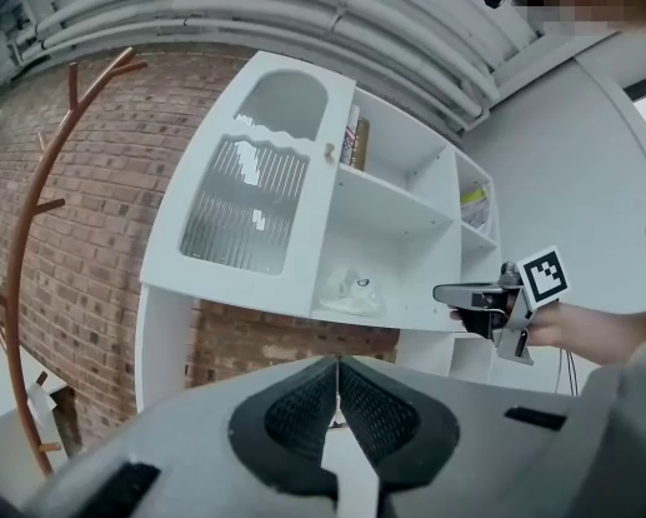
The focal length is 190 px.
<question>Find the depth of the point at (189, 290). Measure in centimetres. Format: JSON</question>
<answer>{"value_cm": 27}</answer>
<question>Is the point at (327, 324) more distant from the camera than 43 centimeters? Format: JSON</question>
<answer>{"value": true}</answer>
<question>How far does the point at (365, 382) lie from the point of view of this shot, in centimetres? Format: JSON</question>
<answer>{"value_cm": 8}</answer>
